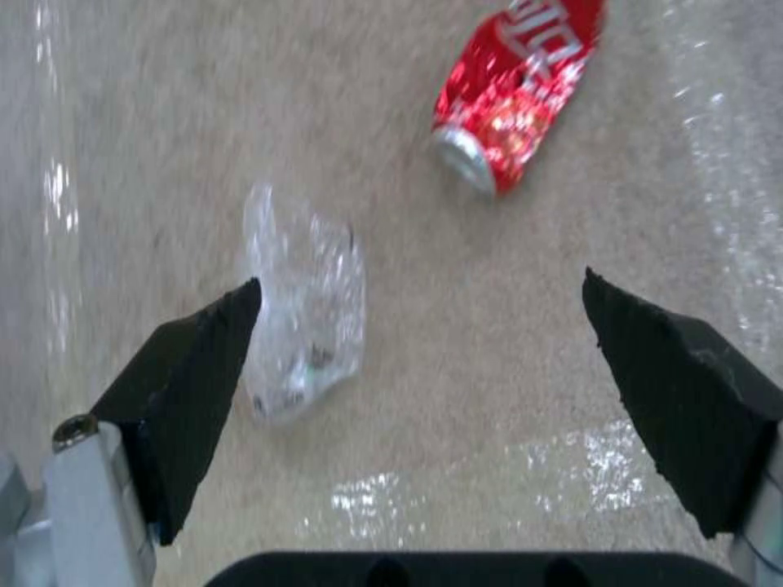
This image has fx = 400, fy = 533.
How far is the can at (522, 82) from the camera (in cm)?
25.5
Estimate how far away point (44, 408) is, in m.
0.364
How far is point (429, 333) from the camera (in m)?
0.297
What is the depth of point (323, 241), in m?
0.320
